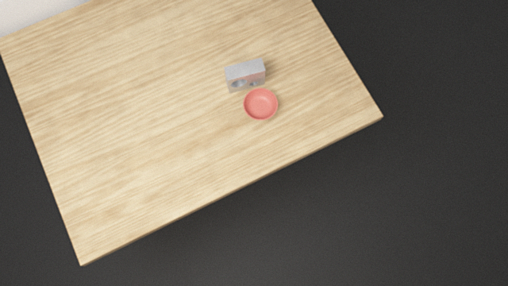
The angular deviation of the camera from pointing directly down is 17°.
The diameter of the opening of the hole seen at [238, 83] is 0.04 metres.
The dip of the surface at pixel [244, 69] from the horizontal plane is 0°.
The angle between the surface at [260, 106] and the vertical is 90°.
